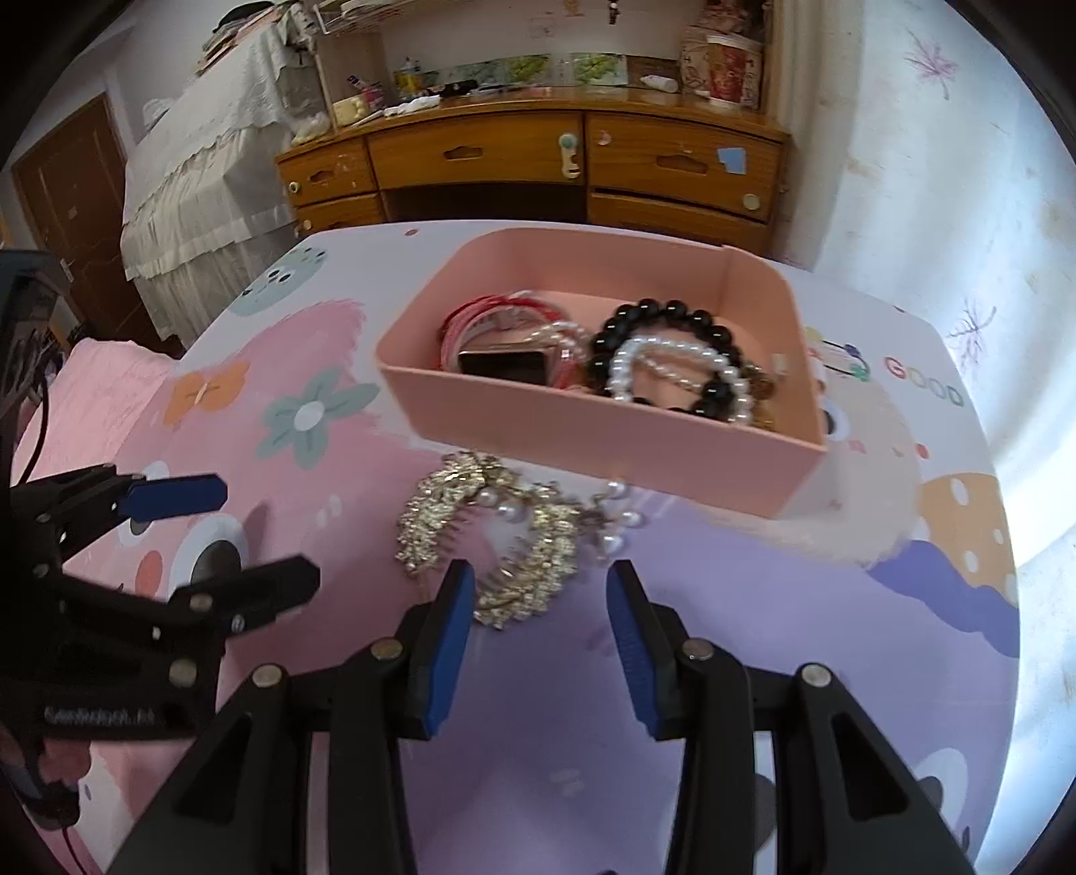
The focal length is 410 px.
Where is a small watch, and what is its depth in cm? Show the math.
Location: (502, 363)
Edge pixels: (459, 353), (553, 367)
Size in pixels = sqrt((553 - 459)^2 + (367 - 353)^2) = 95 px
Real size: about 4.3 cm
Distance from the camera = focal length * real size / size in pixels = 410 * 4.3 / 95 = 18.6 cm
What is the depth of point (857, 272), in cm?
28.4
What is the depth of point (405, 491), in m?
0.173
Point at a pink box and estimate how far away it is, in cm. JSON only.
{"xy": [606, 431], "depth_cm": 14.2}
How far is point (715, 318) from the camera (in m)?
0.219
